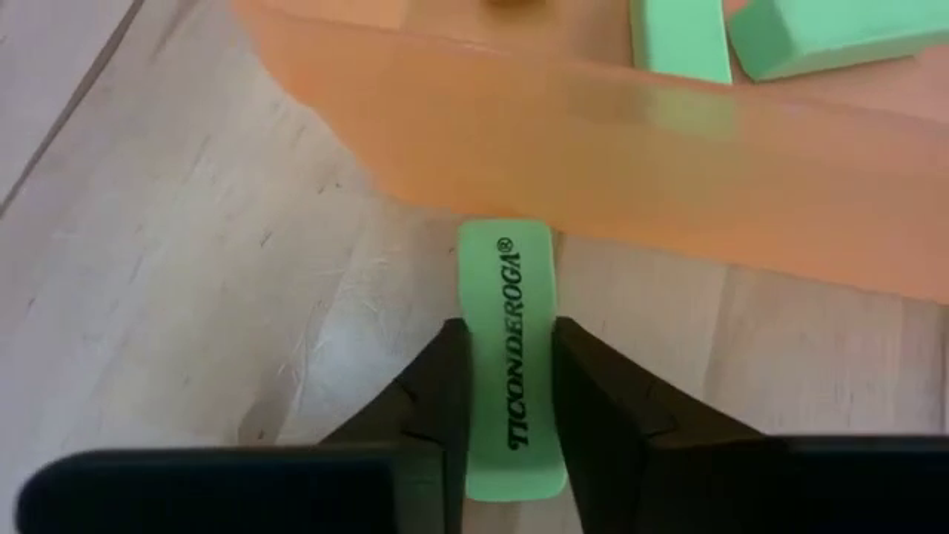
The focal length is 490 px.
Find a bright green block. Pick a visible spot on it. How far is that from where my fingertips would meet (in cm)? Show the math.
Where the fingertips would meet: pixel (518, 348), depth ≈ 10.9 cm
Bright green block: pixel (506, 289), depth ≈ 10.1 cm
Forward = object depth - fingertip depth = 10.1 - 10.9 = -0.8 cm
Right of the fingertips ≈ -0.3 cm
Down from the fingertips ≈ -1.4 cm
Straight-line distance = √(forward² + right² + down²) = √((-0.8)² + (-0.3)² + (-1.4)²) = 1.6 cm
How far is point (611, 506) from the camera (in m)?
0.076
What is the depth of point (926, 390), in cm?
10.9
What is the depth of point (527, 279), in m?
0.102
